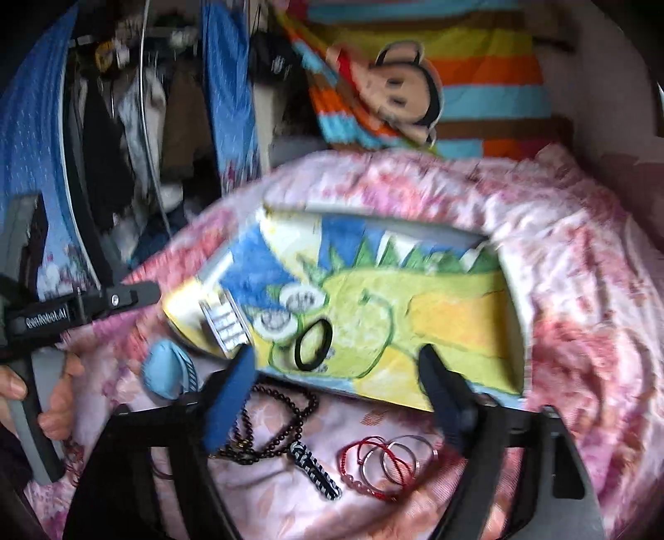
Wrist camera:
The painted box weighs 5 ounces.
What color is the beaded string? Black or very dark
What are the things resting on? They are resting on a bed with pink patterned bedding.
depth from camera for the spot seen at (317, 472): roughly 15.4 cm
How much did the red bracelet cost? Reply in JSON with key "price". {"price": "can't tell from the photo"}
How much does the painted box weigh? 5 ounces
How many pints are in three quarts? There are six pints in three quarts.
